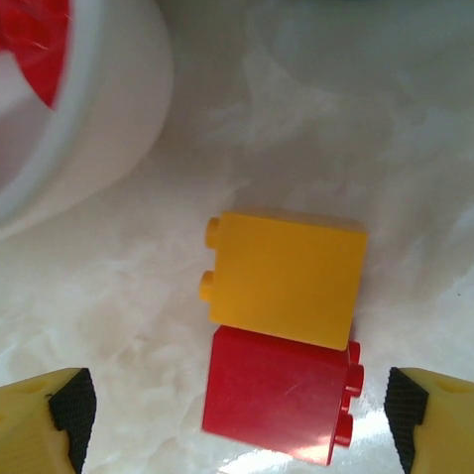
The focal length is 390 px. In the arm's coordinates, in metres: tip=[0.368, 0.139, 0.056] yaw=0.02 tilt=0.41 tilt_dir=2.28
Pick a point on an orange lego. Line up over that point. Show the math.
Orange lego: at (284, 281)
Where the gripper would land: (255, 360)
Error right in the image ≈ 0.007 m
Error up in the image ≈ 0.023 m
Image right, in the arm's axes = (cos(yaw), sin(yaw)) = (cos(0.02), sin(0.02)) = (1.000, 0.020)
Image up, in the arm's axes = (-sin(yaw), cos(yaw)) = (-0.020, 1.000)
Move = error right × image right + error up × image up = 0.007 × (1.000, 0.020) + 0.023 × (-0.020, 1.000) = (0.007, 0.023) m
Target = tip + move = (0.368, 0.139) + (0.007, 0.023) = (0.375, 0.162) m
Distance to move = √(0.007² + 0.023²) = 0.024 m
Lined up before moving (within 0.02 m)? 0.024 ≥ 0.02, so no
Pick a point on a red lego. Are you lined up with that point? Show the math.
Red lego: at (280, 394)
Where the gripper would land: (255, 360)
Error right in the image ≈ 0.006 m
Error up in the image ≈ -0.009 m
Image right, in the arm's axes = (cos(yaw), sin(yaw)) = (cos(0.02), sin(0.02)) = (1.000, 0.020)
Image up, in the arm's axes = (-sin(yaw), cos(yaw)) = (-0.020, 1.000)
Move = error right × image right + error up × image up = 0.006 × (1.000, 0.020) + (-0.009) × (-0.020, 1.000) = (0.006, -0.009) m
Target = tip + move = (0.368, 0.139) + (0.006, -0.009) = (0.374, 0.130) m
Distance to move = √(0.006² + (-0.009)²) = 0.011 m
Lined up (within 0.02 m)? 0.011 < 0.02, so yes
